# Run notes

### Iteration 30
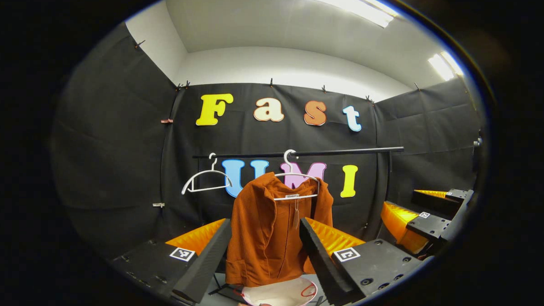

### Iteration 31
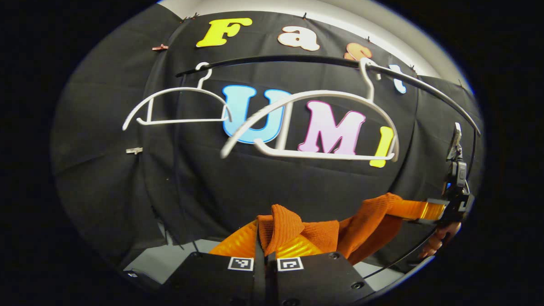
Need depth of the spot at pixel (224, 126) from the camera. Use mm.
It's about 656 mm away.
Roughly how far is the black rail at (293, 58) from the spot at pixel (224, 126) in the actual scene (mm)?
The distance is about 521 mm.
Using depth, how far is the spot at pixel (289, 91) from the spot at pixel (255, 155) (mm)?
Approximately 398 mm.
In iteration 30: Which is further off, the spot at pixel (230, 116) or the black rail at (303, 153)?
The spot at pixel (230, 116) is further.
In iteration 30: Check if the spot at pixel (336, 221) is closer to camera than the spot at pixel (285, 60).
yes
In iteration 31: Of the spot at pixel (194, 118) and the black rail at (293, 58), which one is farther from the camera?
Looks like the spot at pixel (194, 118).
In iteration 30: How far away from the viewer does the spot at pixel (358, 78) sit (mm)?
Roughly 1771 mm from the viewpoint.
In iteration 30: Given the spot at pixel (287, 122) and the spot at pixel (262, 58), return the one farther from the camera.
the spot at pixel (262, 58)
